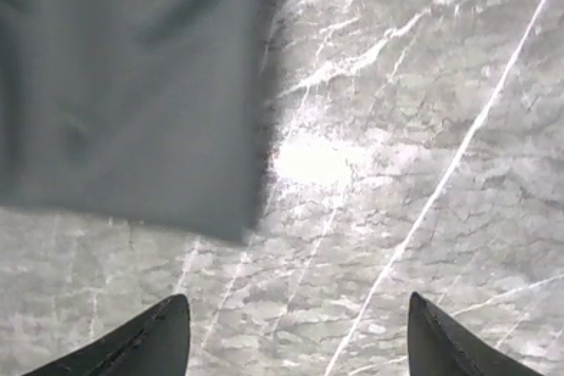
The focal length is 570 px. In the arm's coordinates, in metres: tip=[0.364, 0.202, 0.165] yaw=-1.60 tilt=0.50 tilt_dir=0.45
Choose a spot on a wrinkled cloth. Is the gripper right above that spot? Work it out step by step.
Wrinkled cloth: at (53, 53)
Where the gripper would land: (383, 152)
Offset right in the image ~ -0.178 m
Offset up in the image ~ 0.045 m
Image right, in the arm's axes = (cos(yaw), sin(yaw)) = (cos(-1.60), sin(-1.60)) = (-0.029, -1.000)
Image up, in the arm's axes = (-sin(yaw), cos(yaw)) = (1.000, -0.029)
Move = offset right * image right + offset up * image up = -0.178 * (-0.029, -1.000) + 0.045 * (1.000, -0.029) = (0.050, 0.177) m
Goal = tip + move = (0.364, 0.202) + (0.050, 0.177) = (0.414, 0.379) m
Distance to move = sqrt(0.050**2 + 0.177**2) = 0.184 m
Lined up (within 0.02 m)? 0.184 >= 0.02, so no
